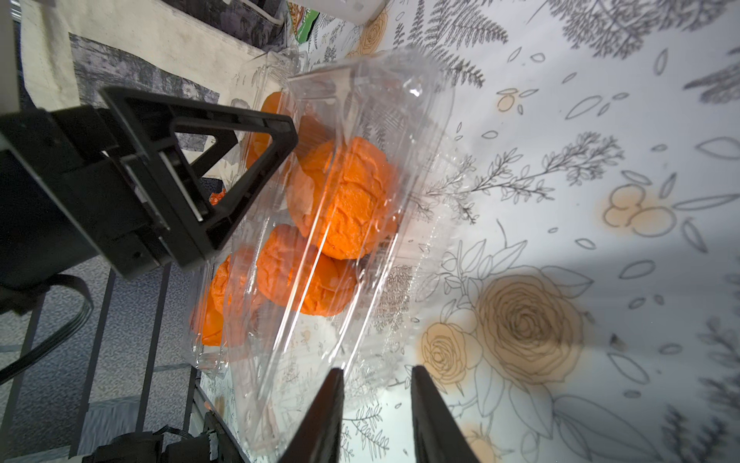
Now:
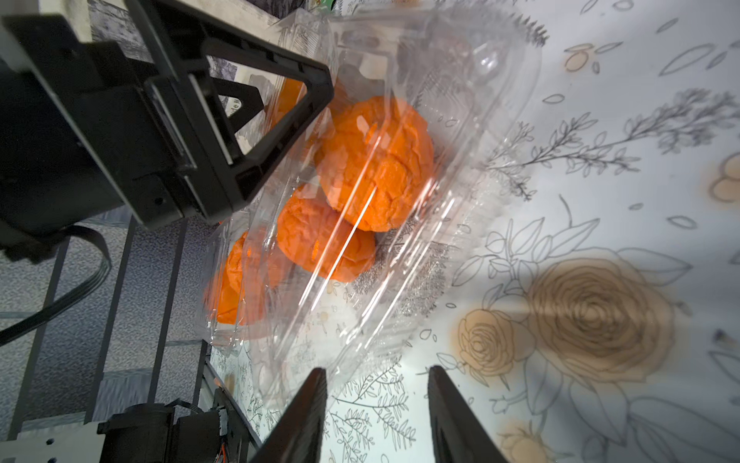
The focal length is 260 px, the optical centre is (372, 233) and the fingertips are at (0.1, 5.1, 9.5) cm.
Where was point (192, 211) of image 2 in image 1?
[168, 259]
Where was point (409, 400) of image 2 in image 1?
[383, 411]
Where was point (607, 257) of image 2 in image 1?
[534, 274]
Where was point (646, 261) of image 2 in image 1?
[561, 276]
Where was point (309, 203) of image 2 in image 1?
[284, 241]
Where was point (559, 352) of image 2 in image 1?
[501, 359]
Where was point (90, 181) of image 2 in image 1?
[71, 238]
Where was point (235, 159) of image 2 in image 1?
[205, 215]
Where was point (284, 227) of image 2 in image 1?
[262, 268]
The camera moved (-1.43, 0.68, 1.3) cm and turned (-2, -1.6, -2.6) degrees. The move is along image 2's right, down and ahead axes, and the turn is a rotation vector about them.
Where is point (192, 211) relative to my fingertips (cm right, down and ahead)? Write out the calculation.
Same point in image 1: (168, 259)
Lens distortion: small, but non-square pixels can throw off triangulation
Estimated depth ~ 10.5 cm
Right of the camera = (x - centre x) * depth / focal length = (192 - 372) * 10.5 / 260 = -7.3 cm
Down from the camera = (y - centre y) * depth / focal length = (211 - 233) * 10.5 / 260 = -0.9 cm
From the fingertips = (right, down, depth) - fingertips = (-7.3, -0.9, 10.5) - (0.1, 5.1, 9.5) = (-7.4, -6.0, 1.0) cm
Would the fingertips close on that exact spot? no
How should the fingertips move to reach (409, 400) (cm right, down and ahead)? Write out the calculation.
Same point in image 1: (383, 411)
Lens distortion: small
Corrected for the turn = (383, 411) rotated by (2, 1.6, 2.6) degrees = (382, 399)
Disparity in x = 382 - 409 = -27 px
Pixels from centre = 382 - 372 = 10 px
Depth = (focal length * move right - pixels from centre * move ahead) / disparity = (260 * (-1.43) - 10 * 1.3) / (-27) = (-371.8 - 13) / (-27) = -384.8 / (-27) = 14.3 cm
Right of the camera ~ 2.0 cm
Down from the camera ~ 8.6 cm
From the fingertips = (right, down, depth) - fingertips = (2.0, 8.6, 14.3) - (0.1, 5.1, 9.5) = (1.9, 3.5, 4.8) cm
Would the fingertips close on that exact spot? no
